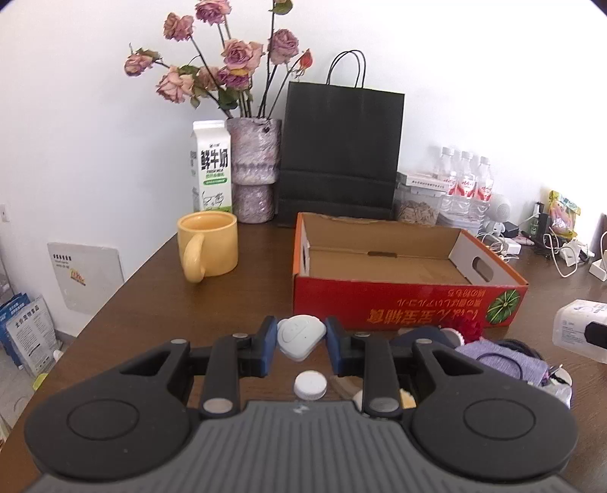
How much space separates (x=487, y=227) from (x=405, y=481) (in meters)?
0.852

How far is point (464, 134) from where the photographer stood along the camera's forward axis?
63.5cm

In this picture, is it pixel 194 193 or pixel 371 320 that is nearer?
pixel 371 320

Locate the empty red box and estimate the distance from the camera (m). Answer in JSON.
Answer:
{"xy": [410, 300], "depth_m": 0.304}

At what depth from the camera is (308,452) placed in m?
0.045

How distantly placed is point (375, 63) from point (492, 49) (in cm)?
39.0

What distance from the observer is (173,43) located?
0.549 meters

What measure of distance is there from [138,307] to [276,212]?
418mm

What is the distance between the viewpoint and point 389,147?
1.829 ft

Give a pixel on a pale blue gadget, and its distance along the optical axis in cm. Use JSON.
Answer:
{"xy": [301, 335], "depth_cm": 12.1}

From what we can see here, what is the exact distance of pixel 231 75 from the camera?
0.431m

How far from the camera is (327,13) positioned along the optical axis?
52.3cm

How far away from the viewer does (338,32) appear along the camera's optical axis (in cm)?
54.7

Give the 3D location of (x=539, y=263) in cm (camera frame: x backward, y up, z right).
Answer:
(-55.8, -2.8, 63.2)

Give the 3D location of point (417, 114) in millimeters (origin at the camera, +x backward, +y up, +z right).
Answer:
(-626, 357, 298)

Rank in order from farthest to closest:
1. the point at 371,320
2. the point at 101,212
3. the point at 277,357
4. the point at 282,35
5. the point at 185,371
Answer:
the point at 101,212
the point at 282,35
the point at 371,320
the point at 277,357
the point at 185,371

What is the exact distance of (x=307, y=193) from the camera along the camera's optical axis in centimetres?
61.4

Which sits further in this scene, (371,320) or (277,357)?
(371,320)

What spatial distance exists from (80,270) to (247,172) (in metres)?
0.818
